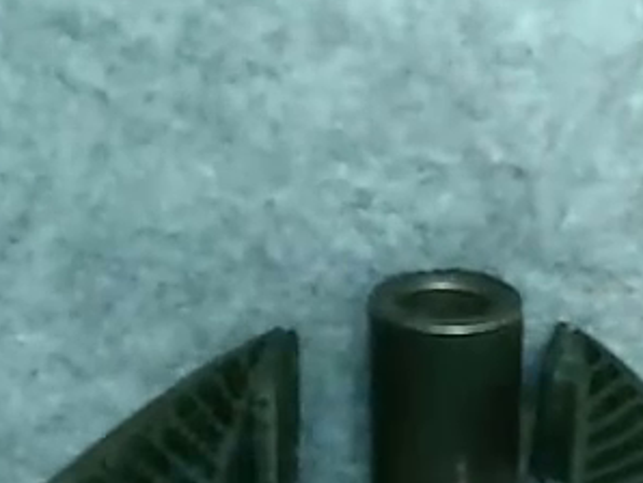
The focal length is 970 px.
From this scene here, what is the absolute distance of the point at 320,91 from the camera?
11.2 cm

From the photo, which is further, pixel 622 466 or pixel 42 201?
pixel 42 201

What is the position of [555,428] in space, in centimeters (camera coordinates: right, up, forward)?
(2.6, -2.1, 10.9)

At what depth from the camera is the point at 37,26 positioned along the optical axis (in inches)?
4.49

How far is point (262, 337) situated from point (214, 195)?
1.8cm

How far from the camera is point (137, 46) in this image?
11.3 cm

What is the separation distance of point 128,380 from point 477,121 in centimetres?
5.6

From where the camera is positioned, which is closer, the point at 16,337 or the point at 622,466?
the point at 622,466

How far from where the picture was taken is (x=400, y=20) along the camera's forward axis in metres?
0.108

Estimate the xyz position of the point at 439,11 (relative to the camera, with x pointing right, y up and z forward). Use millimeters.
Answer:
(13, 26, 107)

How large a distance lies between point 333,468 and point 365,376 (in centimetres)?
1.4

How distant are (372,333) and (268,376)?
1.2 cm

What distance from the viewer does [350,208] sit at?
4.59 inches

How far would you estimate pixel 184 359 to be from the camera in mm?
126

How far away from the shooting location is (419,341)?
10.3cm

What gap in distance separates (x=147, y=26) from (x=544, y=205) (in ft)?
0.167

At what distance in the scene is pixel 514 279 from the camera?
117mm

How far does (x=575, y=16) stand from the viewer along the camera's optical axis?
106 mm

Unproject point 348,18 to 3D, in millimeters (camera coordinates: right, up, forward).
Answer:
(3, 25, 109)

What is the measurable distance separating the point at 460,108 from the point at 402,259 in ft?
0.066
